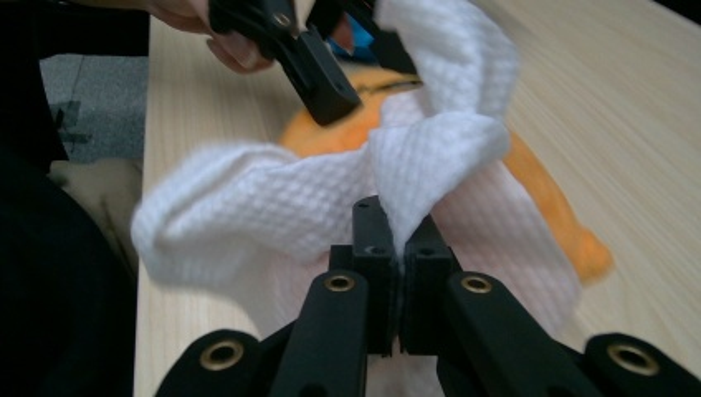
From the lens, the wipe at [331, 205] is about 10.5 cm away.
From the lens, point [528, 295] is about 10.0 cm away.
From the lens, point [154, 225] is about 9.8 cm away.
From the lens, point [205, 260] is about 10.5 cm away.
From the lens, point [103, 65] is about 140.8 cm away.
From the lens, point [238, 91] is about 28.4 cm away.
Of point [47, 90] and point [166, 207], the one sitting further away is point [47, 90].
The estimated distance from point [166, 207] to the wipe at [331, 205] is 4.6 cm.
